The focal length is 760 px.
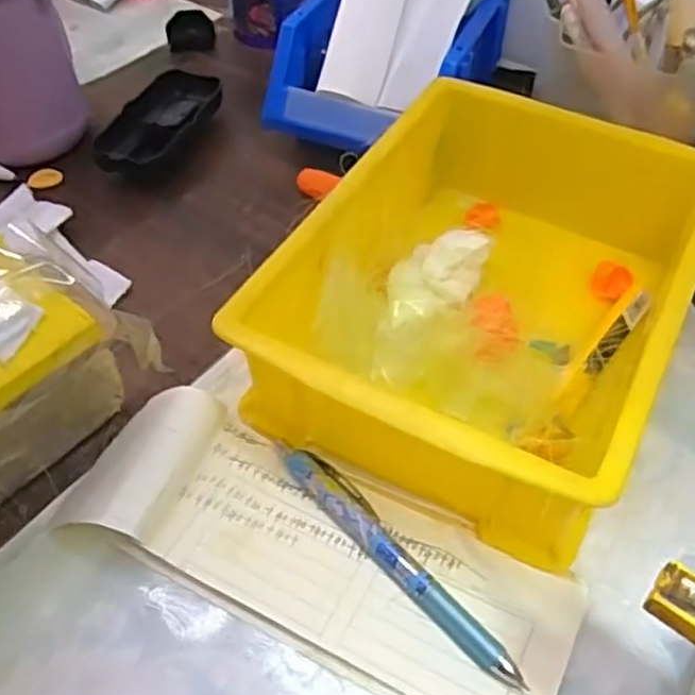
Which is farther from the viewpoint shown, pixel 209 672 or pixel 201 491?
pixel 201 491

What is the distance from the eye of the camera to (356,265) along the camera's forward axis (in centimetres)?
39.2

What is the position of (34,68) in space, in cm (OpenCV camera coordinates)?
(-20.2, -18.0, 49.1)

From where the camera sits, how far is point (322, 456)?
36.1 centimetres

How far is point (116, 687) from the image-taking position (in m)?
0.30

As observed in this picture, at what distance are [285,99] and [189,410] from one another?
245 mm

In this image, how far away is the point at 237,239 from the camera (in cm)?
46.4

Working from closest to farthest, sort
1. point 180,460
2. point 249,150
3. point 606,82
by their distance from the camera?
point 180,460, point 606,82, point 249,150

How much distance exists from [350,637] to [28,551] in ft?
0.48

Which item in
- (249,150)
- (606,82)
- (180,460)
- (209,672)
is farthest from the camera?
(249,150)

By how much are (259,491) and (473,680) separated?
12.1cm

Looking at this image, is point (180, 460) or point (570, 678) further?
point (180, 460)

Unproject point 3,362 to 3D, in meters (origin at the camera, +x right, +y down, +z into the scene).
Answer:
(-0.132, 0.006, 0.292)

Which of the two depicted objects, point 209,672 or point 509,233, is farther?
point 509,233

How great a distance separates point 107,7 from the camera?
0.66 meters

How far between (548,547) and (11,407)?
0.23 metres

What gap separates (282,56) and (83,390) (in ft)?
0.87

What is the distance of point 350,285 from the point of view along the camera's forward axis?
14.94 inches

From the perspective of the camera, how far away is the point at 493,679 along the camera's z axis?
11.69 inches

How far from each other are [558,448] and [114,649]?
0.686ft

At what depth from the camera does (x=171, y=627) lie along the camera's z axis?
31.4cm

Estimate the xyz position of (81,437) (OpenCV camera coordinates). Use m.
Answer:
(-0.128, 0.043, 0.366)

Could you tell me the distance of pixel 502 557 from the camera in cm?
32.7
